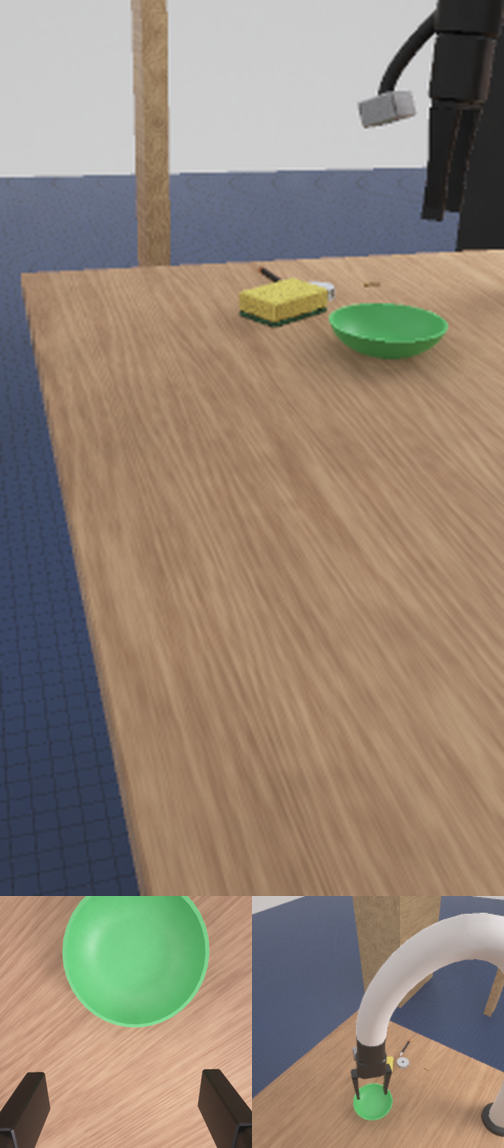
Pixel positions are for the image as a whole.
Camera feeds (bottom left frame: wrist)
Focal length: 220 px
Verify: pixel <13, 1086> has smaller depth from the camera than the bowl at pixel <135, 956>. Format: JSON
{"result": false}
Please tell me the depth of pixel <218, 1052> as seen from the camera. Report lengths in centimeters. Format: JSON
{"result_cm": 23.7}
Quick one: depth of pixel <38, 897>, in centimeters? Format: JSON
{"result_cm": 19.3}
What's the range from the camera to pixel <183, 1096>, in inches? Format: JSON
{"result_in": 10.2}
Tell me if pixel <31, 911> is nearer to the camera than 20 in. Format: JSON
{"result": true}
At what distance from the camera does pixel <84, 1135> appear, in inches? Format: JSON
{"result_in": 11.4}
